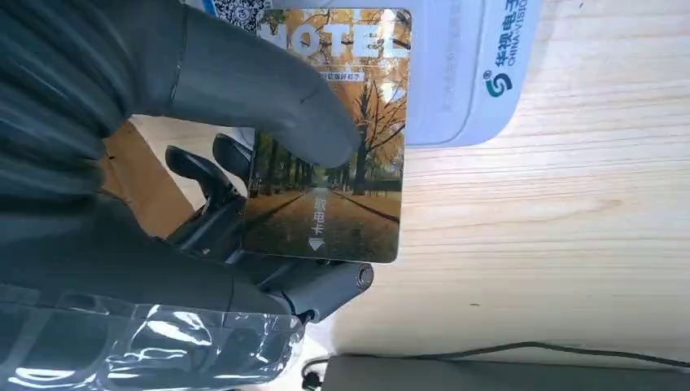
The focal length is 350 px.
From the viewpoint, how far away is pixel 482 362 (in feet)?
1.240

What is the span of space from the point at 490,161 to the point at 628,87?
0.243 feet

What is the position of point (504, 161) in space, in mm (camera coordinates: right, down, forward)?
(96, -22, 211)

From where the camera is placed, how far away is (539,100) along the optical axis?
7.23 inches

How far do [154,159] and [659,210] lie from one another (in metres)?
0.328

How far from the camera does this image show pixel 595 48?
0.163 metres

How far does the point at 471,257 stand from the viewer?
0.272 metres

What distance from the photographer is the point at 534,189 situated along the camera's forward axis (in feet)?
0.732

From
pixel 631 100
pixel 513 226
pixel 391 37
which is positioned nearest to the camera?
pixel 391 37

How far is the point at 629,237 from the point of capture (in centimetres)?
24.3

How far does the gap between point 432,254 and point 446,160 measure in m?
0.090

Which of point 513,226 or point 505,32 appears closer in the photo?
point 505,32

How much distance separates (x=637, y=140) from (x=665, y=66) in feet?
0.139

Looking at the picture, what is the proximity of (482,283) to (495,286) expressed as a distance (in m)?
0.012

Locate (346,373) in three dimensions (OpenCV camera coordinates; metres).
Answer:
(0.001, 0.191, 0.381)

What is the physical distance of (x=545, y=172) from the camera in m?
0.213

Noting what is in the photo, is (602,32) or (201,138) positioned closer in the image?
(602,32)

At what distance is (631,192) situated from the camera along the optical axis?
21.7 cm

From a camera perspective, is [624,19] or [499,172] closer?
[624,19]

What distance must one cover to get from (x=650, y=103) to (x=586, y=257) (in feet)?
0.411

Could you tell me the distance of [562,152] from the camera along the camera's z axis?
0.203 meters

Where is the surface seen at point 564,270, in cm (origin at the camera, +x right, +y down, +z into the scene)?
(17.1, 5.6, 27.3)

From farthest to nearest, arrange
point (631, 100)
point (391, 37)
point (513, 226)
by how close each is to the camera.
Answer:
point (513, 226)
point (631, 100)
point (391, 37)
